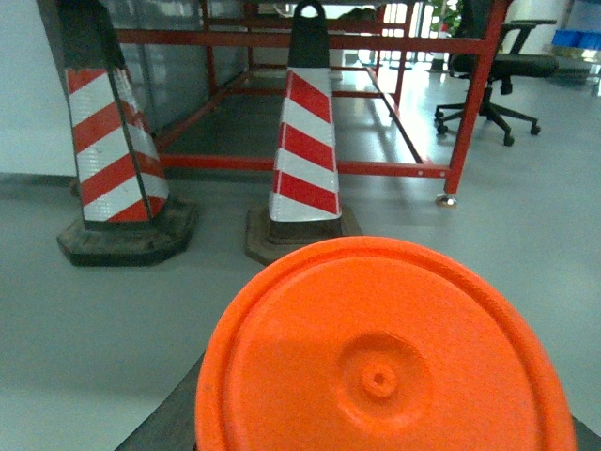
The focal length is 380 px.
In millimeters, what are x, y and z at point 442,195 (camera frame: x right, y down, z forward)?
(522, -149, 1478)

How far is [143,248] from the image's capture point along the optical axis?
41.50 inches

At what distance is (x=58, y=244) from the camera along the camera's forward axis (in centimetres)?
108.8

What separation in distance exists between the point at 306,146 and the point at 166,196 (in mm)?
492

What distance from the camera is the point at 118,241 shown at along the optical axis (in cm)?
107.1

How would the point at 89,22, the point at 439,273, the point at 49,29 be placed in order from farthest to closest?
1. the point at 49,29
2. the point at 89,22
3. the point at 439,273

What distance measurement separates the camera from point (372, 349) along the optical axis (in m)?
0.08

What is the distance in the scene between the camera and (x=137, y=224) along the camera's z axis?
108.9cm

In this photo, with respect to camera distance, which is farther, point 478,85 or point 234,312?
point 478,85

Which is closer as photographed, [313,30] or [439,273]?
[439,273]

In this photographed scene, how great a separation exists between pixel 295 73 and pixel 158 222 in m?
0.59

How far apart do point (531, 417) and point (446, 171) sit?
143.3 cm

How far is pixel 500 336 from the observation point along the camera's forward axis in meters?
0.07

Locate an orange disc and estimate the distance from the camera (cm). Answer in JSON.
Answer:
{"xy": [380, 362], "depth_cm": 7.8}

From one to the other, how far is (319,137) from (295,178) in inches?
5.20

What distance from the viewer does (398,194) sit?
1550 mm

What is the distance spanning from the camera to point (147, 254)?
1.05 metres

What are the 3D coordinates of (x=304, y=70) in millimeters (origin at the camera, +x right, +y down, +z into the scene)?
(-11, -414, 960)
